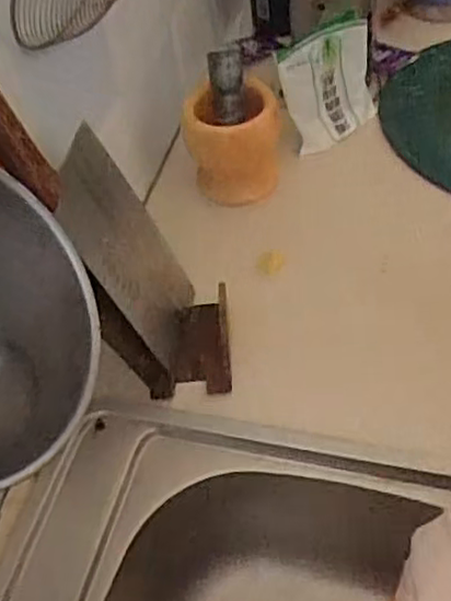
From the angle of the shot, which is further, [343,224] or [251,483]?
[343,224]

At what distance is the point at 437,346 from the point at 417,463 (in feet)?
0.513

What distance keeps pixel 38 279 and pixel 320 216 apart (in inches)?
19.77

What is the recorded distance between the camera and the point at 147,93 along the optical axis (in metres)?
0.840

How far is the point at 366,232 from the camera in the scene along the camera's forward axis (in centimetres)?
87.6

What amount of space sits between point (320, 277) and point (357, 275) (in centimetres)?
4.7

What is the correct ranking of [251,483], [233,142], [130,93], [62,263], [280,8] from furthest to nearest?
[280,8], [130,93], [233,142], [251,483], [62,263]

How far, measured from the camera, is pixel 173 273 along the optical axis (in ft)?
2.063

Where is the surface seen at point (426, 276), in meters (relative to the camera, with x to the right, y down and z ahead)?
(0.255, -0.031, 0.919)

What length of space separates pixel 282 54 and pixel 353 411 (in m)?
0.475

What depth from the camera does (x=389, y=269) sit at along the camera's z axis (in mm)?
911

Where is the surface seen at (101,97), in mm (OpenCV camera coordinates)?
(-139, -226, 801)

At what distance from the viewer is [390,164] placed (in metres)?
0.836

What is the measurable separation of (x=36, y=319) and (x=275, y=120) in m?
0.424

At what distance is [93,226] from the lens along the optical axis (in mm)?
550

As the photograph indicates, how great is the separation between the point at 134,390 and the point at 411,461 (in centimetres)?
47.8

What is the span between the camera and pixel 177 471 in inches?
23.50

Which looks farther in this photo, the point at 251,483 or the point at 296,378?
the point at 296,378

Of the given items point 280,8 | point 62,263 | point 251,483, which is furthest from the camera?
point 280,8

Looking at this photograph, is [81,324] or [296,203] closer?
[81,324]

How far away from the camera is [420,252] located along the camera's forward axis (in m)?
0.900

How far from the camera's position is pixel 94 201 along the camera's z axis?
0.552 metres

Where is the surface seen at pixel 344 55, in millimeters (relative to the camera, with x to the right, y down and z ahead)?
(130, -268, 774)
